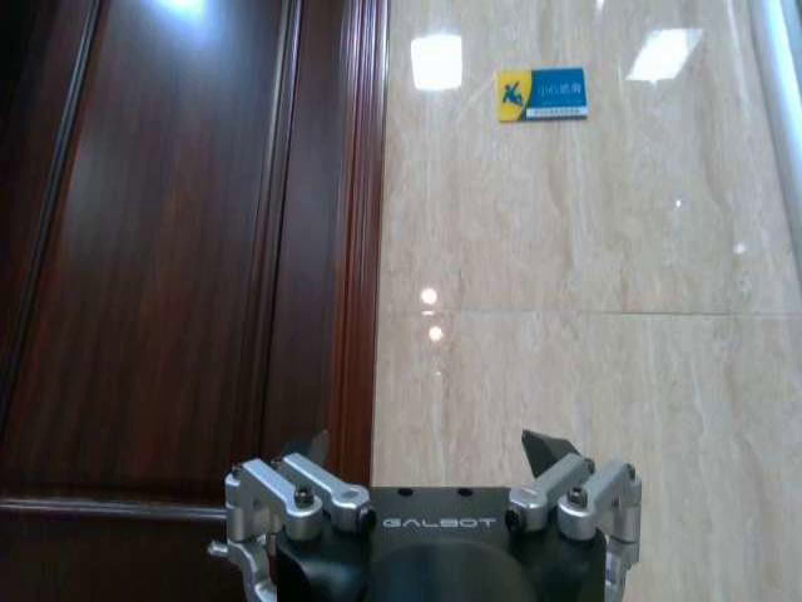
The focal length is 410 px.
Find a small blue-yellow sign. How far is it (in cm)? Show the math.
Pixel: (535, 94)
Endpoints: (498, 96), (585, 93)
Size in the image = sqrt((585 - 498)**2 + (96 - 93)**2) = 87 px
Real size ~ 12.7 cm
Distance = focal length * real size / size in the image = 410 * 12.7 / 87 = 59.9 cm
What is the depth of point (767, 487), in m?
0.455
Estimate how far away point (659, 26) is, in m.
0.605
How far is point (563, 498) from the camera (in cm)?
13.4
